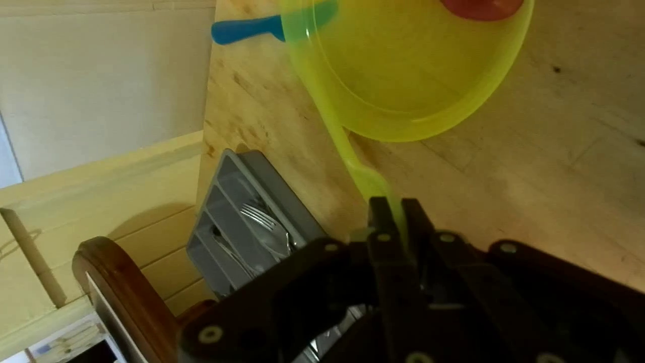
Which is farther out, point (354, 110) or point (441, 259)? -> point (354, 110)
Range to point (390, 97) in cm? Number only. -> 28.9
Please compute the straight-line distance between point (228, 119) and point (398, 113). Answer in cm. Number only. -> 24.4
Does point (498, 124) appear deeper in the image than point (228, 119)? Answer yes or no. -> no
